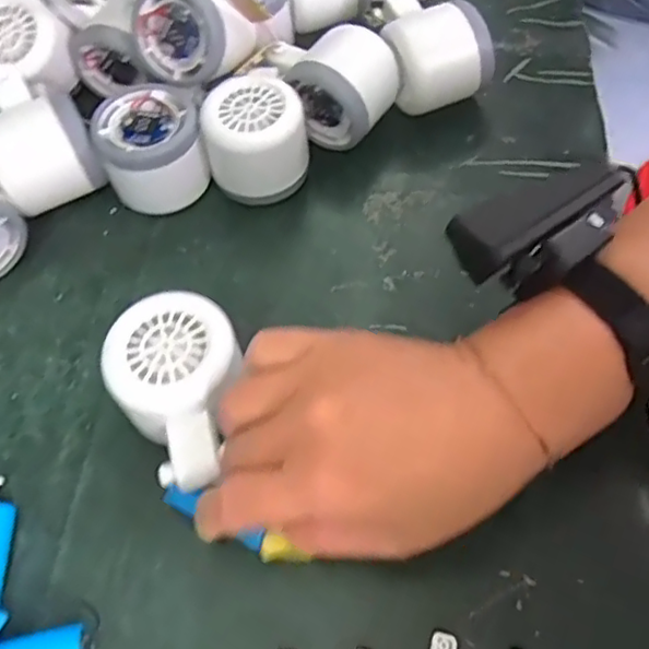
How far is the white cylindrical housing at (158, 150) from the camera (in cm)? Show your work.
Opposite edges: (150, 84), (150, 215)
Physical span ~ 7.6 cm
Span in the image = 215 - 84 = 131 px
Focal length ~ 670 px
Distance from the camera = focal length * physical span / span in the image = 670 * 7.6 / 131 = 38.9 cm
